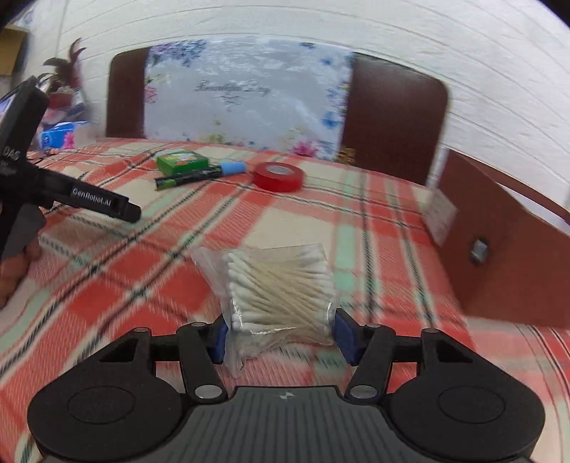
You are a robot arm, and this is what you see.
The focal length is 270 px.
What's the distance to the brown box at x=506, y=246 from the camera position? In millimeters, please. 140
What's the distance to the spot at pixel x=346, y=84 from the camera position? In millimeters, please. 404
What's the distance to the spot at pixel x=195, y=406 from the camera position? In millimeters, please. 51
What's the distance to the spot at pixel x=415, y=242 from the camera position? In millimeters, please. 261
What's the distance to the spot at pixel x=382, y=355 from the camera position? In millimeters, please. 71
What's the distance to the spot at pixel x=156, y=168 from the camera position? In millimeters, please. 335
